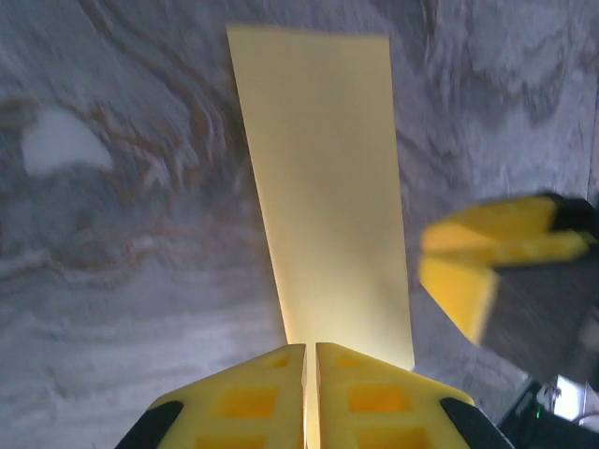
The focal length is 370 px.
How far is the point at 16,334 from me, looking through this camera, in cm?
10.0 centimeters
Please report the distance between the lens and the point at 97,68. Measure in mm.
105 millimeters
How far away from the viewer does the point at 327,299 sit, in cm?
18.0 centimeters
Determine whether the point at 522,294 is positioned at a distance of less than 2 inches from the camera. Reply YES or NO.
NO
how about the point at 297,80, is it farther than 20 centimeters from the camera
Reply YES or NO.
NO
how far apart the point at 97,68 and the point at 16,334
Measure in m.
0.078 meters
